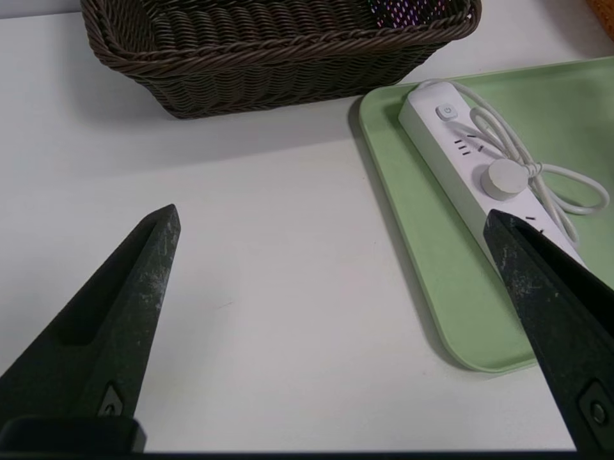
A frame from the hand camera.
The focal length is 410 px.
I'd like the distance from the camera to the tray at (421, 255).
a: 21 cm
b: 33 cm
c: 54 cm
b
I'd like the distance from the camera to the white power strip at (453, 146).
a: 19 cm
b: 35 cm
b
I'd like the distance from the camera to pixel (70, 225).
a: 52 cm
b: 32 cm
b
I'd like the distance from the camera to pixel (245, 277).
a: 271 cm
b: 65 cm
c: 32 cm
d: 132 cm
c
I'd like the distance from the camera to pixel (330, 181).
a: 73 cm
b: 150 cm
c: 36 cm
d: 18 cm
c
